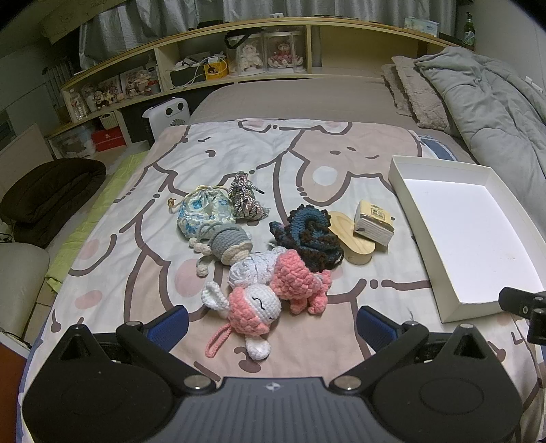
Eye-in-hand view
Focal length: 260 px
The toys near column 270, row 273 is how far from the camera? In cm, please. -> approx. 27.0cm
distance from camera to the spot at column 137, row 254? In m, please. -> approx. 0.328m
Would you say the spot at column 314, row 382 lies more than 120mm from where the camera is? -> no
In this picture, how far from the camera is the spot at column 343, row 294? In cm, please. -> approx. 28.9cm
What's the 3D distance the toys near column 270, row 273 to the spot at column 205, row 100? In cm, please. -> approx. 84.5cm
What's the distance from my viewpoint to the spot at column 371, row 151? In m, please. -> approx. 0.504m
